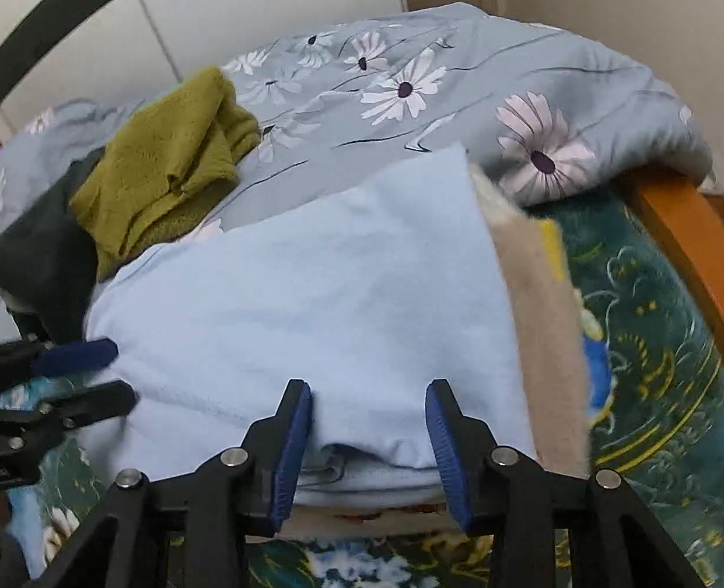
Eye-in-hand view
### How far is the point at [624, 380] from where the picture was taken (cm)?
About 22.5 centimetres.

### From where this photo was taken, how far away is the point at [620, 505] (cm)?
About 5.2 centimetres.

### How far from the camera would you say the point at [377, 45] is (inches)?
About 21.3 inches.

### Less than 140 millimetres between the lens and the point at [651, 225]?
No.

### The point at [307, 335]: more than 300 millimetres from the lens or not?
No.

